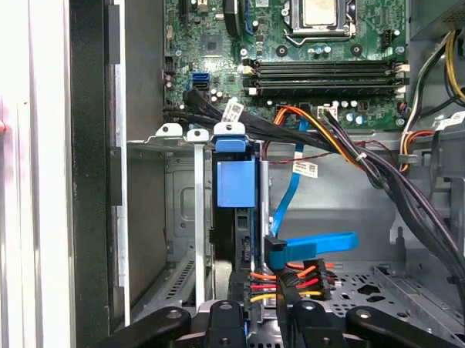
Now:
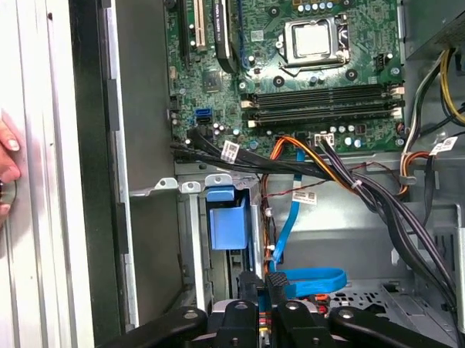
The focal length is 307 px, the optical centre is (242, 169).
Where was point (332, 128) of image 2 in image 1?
[335, 103]
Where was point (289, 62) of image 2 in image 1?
[294, 32]
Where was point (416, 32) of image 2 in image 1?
[423, 12]
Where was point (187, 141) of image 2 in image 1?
[181, 106]
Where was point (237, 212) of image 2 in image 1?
[247, 166]
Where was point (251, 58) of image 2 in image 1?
[255, 23]
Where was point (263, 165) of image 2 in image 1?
[266, 130]
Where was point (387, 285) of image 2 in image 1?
[379, 267]
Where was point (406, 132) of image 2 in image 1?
[407, 111]
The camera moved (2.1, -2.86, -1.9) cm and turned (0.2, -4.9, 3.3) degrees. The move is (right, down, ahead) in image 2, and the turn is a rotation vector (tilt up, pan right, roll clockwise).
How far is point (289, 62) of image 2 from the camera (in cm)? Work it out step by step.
In image 1: (294, 32)
Lens distortion: small
Corrected for the turn = (294, 32) rotated by (-0.2, 4.9, -3.3) degrees = (313, 27)
Parallax in y = 27 - 62 = -35 px
Pixels from centre = 27 - 169 = -142 px
Depth = (focal length · move down - pixels from centre · move ahead) / parallax = (307 · (-2.86) - (-142) · (-1.9)) / (-35) = (-878.02 - 269.8) / (-35) = -1147.82 / (-35) = 32.8 cm
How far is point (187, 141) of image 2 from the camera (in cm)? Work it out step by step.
In image 1: (181, 106)
Lens distortion: small
Corrected for the turn = (181, 106) rotated by (-0.2, 4.9, -3.3) degrees = (204, 111)
Parallax in y = 111 - 141 = -30 px
Pixels from centre = 111 - 169 = -58 px
Depth = (focal length · move down - pixels from centre · move ahead) / parallax = (307 · (-2.86) - (-58) · (-1.9)) / (-30) = (-878.02 - 110.2) / (-30) = -988.22 / (-30) = 32.9 cm
